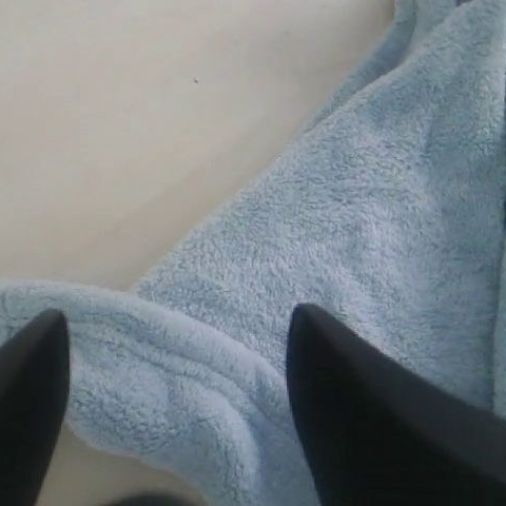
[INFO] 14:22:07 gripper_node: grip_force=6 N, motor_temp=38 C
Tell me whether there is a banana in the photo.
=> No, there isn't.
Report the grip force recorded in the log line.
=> The recorded grip force is 6 N.
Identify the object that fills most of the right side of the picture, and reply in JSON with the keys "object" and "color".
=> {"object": "towel", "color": "light blue"}
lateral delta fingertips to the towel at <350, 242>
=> It's 8.2 cm to the right.
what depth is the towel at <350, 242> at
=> About 25.4 cm.
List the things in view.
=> A light blue towel on a pale surface, with blurry dark gripper parts near the bottom.
